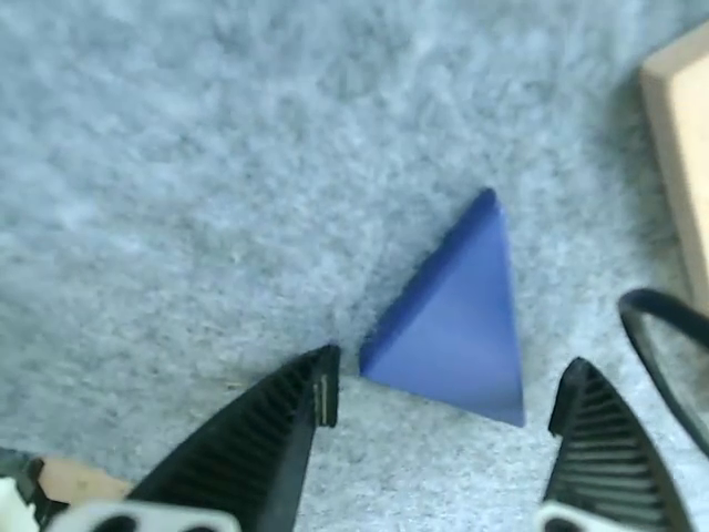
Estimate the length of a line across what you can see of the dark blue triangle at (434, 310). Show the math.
Real size ≈ 2.7 cm
Opposite edges: (383, 314), (514, 306)
Size in the image = √((514 - 383)² + (314 - 306)²) = 131 px
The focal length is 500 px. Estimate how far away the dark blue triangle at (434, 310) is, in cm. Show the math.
Distance = focal length × real size / size in the image = 500 × 2.7 / 131 = 10.3 cm
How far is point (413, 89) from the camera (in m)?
0.08
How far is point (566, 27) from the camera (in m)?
0.07
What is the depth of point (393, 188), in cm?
8.8
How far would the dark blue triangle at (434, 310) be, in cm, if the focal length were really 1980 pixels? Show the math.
Distance = focal length × real size / size in the image = 1980 × 2.7 / 131 = 40.8 cm
